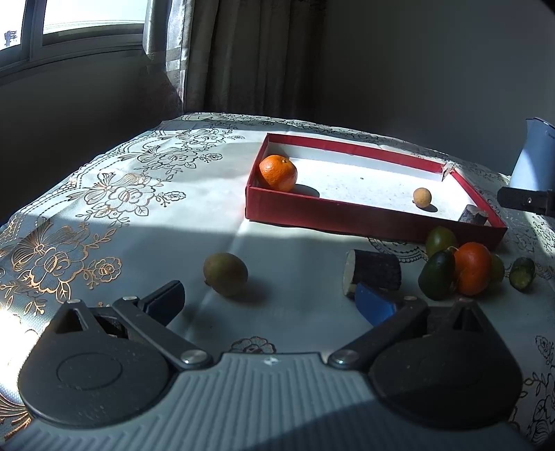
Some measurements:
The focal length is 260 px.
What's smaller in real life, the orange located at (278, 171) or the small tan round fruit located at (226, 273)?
the small tan round fruit
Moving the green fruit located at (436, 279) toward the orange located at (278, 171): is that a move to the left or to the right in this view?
left
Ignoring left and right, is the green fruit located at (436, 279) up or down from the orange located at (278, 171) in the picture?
down
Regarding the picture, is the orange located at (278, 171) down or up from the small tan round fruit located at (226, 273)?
up
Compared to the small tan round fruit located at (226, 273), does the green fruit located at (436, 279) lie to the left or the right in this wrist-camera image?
right
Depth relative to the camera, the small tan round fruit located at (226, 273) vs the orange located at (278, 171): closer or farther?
closer
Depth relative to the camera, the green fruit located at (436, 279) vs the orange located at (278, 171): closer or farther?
closer
